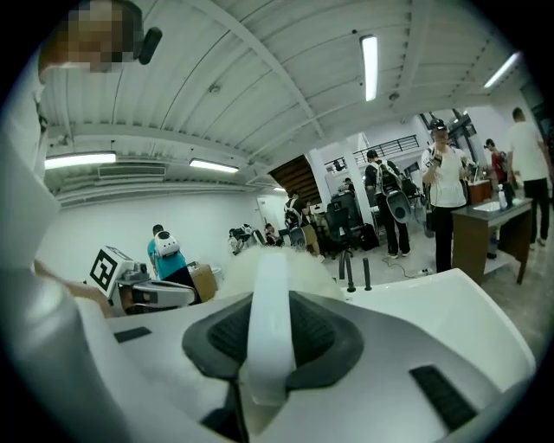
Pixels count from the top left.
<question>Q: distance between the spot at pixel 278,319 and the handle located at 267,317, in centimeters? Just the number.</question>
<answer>0.7</answer>
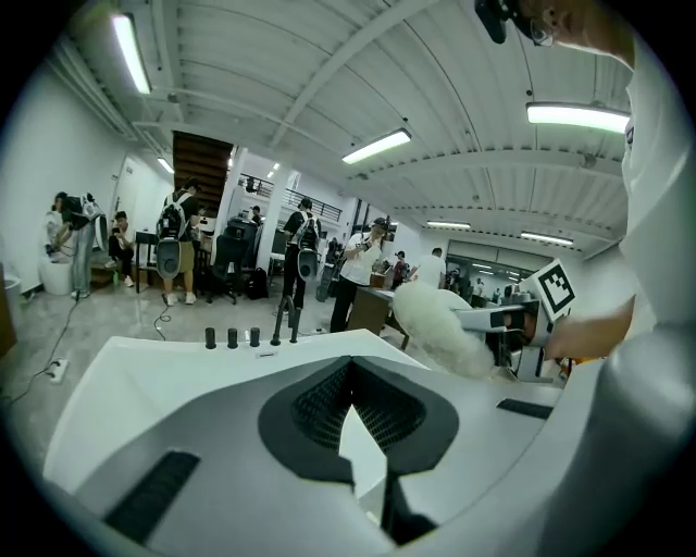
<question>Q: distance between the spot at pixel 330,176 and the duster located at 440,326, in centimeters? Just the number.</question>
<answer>388.4</answer>
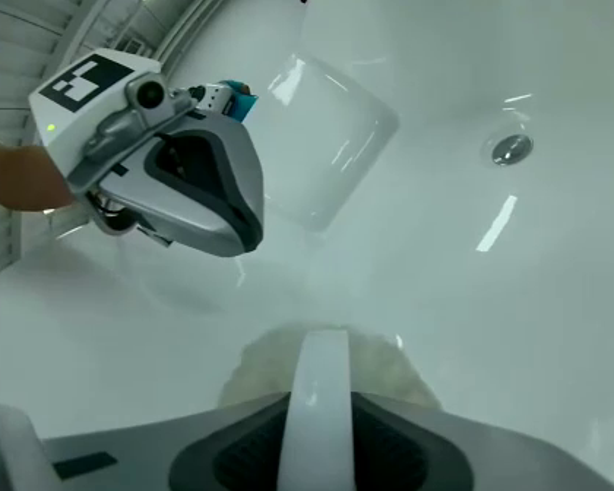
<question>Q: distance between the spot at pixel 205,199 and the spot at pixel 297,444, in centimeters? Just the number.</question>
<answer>11.3</answer>
